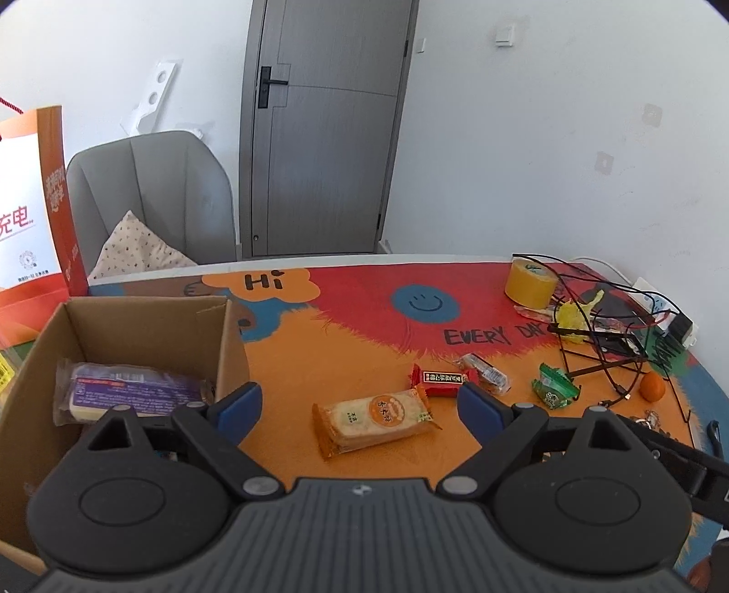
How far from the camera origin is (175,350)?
247mm

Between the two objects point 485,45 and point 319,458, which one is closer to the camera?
point 319,458

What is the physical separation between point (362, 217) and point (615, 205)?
156.3 centimetres

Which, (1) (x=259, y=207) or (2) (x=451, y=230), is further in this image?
(1) (x=259, y=207)

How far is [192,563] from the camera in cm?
3.6

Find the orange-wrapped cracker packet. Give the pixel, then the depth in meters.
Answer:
[376,422], 0.258 meters

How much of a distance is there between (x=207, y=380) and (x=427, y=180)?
58.76 inches

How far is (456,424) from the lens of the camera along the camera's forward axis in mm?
291

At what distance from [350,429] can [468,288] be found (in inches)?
12.99

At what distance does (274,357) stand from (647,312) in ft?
2.44

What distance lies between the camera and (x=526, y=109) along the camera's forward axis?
861mm

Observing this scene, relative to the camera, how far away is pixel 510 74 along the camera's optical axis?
0.88 metres

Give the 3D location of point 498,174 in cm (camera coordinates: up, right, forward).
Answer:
(45.6, 48.1, 105.2)

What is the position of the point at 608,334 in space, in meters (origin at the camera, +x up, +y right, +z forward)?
(-0.043, 0.385, 0.422)

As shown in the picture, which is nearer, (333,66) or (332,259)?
(332,259)

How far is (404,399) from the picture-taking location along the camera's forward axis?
0.914 feet

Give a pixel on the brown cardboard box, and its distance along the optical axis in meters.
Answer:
(141, 315), 0.222 meters

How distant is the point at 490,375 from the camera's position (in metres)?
0.32

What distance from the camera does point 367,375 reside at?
0.33m
